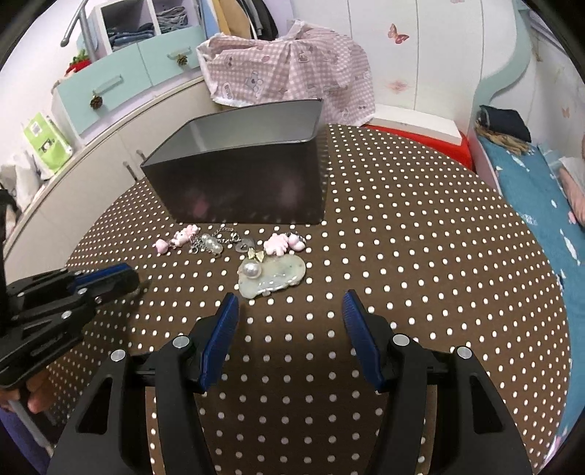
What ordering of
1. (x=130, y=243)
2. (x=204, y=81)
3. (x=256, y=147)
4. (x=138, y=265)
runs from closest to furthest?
(x=256, y=147) → (x=138, y=265) → (x=130, y=243) → (x=204, y=81)

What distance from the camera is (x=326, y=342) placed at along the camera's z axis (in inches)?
4.48

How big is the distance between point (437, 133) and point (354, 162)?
1071 millimetres

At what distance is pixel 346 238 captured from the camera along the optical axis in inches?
6.13

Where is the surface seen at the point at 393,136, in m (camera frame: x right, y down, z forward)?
(0.133, -0.135, 0.241)

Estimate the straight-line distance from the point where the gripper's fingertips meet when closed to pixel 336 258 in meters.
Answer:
0.044

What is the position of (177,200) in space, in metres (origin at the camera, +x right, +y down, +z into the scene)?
(-0.094, -0.037, 0.174)

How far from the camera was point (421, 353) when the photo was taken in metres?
0.063

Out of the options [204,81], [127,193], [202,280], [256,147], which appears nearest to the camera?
[256,147]

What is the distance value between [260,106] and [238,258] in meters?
0.141

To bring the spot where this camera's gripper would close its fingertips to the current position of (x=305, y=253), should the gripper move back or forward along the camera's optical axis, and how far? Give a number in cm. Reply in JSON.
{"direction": "forward", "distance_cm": 2.5}

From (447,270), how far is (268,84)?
2.637 ft

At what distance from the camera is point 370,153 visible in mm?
221

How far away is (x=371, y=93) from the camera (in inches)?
39.04

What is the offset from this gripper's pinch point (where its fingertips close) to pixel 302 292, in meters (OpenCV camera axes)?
(0.008, -0.007, 0.006)

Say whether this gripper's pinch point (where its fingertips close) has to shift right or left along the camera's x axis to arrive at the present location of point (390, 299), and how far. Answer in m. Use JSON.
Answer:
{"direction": "right", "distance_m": 0.060}

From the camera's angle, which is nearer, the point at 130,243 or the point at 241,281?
the point at 241,281

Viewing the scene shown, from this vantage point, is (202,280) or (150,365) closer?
(150,365)

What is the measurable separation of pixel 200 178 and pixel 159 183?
0.146 feet

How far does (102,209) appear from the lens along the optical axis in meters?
0.583

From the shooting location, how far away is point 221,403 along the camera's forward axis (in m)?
0.098

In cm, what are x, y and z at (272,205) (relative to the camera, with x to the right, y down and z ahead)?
(-1.1, -2.7, 16.1)

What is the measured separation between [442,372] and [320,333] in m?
0.071

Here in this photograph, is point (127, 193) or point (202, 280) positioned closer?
point (202, 280)

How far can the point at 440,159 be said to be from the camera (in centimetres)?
19.9

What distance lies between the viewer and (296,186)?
0.468 ft

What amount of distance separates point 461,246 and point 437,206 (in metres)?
0.043
